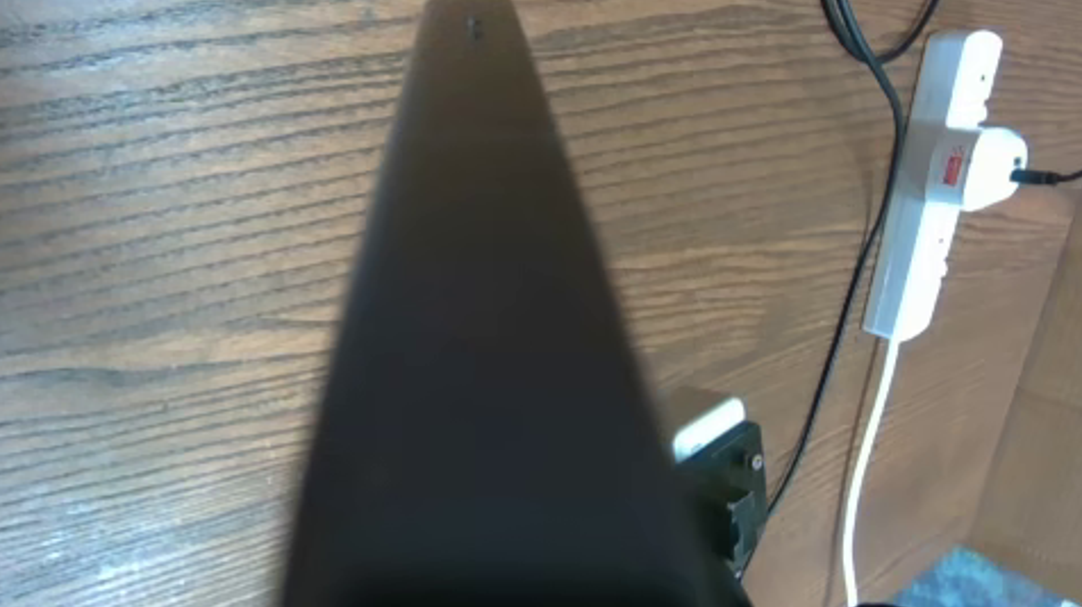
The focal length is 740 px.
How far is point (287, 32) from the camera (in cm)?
23.3
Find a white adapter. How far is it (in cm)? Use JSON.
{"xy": [962, 158], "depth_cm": 44.8}
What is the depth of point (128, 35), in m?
0.207
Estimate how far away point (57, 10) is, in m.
0.195
